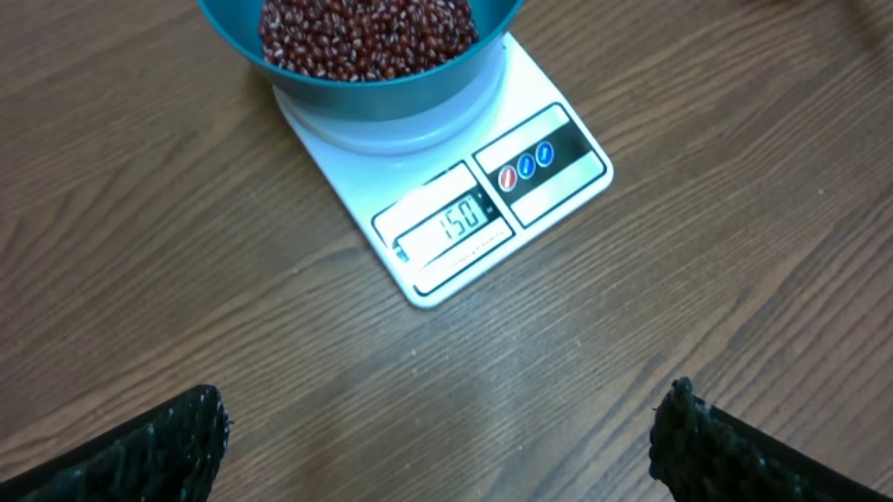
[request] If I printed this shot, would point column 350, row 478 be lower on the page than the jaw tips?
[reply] yes
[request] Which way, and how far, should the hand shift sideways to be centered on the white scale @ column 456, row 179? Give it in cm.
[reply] 0.5 cm to the right
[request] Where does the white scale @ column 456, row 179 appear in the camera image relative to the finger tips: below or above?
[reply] above
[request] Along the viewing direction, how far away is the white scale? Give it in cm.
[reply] 27.1 cm
